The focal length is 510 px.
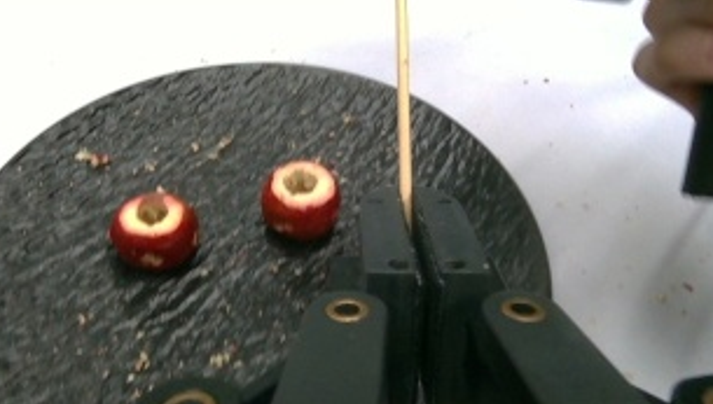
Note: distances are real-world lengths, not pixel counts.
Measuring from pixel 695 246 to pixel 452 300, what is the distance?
212mm

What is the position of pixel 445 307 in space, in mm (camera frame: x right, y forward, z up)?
(13, 76, -16)

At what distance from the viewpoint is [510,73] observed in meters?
0.319

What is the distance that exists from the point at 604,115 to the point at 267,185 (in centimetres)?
21.2

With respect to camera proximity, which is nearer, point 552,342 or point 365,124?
point 552,342

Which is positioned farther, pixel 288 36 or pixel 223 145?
pixel 288 36

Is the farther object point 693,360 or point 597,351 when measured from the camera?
point 693,360

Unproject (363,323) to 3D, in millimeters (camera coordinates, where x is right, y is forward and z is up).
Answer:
(1, 69, -17)

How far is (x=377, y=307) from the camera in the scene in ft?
0.238

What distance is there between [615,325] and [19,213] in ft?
0.751

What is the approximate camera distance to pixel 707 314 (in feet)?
0.683

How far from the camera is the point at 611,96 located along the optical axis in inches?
12.30

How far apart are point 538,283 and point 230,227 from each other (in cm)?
11.8

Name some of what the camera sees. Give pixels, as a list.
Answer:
- thin wooden skewer (400, 61)

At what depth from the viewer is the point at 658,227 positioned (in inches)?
9.43

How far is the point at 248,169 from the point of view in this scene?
0.223 meters

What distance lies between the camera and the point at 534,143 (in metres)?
0.273

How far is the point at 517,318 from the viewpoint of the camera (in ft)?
0.225
